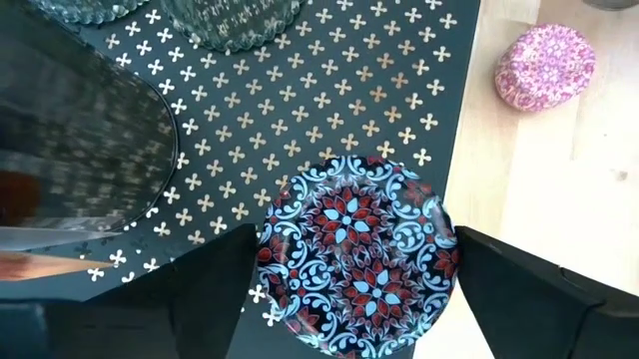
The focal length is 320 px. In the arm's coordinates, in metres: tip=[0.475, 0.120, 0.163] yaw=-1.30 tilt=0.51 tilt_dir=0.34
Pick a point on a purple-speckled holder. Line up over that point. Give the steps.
Purple-speckled holder: at (356, 253)
Spot straight below the gripper: (352, 239)
Gap right in the picture ≈ 0.001 m
Gap up in the picture ≈ -0.003 m
Picture right, in the arm's axes = (cos(yaw), sin(yaw)) = (cos(-1.30), sin(-1.30)) = (0.267, -0.964)
Picture up, in the arm's axes = (-sin(yaw), cos(yaw)) = (0.964, 0.267)
Move = gap right * picture right + gap up * picture up = 0.001 * (0.267, -0.964) + (-0.003) * (0.964, 0.267) = (-0.003, -0.002) m
New position = tip + move = (0.475, 0.120) + (-0.003, -0.002) = (0.472, 0.118) m
Distance to move = sqrt((-0.003)^2 + (-0.002)^2) = 0.004 m
Lined up to begin with (within 0.02 m)? 0.004 < 0.02, so yes
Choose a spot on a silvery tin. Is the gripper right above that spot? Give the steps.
Silvery tin: at (81, 140)
Spot straight below the gripper: (352, 239)
Gap right in the picture ≈ -0.079 m
Gap up in the picture ≈ 0.029 m
Picture right, in the arm's axes = (cos(yaw), sin(yaw)) = (cos(-1.30), sin(-1.30)) = (0.267, -0.964)
Picture up, in the arm's axes = (-sin(yaw), cos(yaw)) = (0.964, 0.267)
Move = gap right * picture right + gap up * picture up = -0.079 * (0.267, -0.964) + 0.029 * (0.964, 0.267) = (0.007, 0.084) m
New position = tip + move = (0.475, 0.120) + (0.007, 0.084) = (0.482, 0.204) m
Distance to move = sqrt(0.007^2 + 0.084^2) = 0.084 m
Lined up (within 0.02 m)? 0.084 >= 0.02, so no
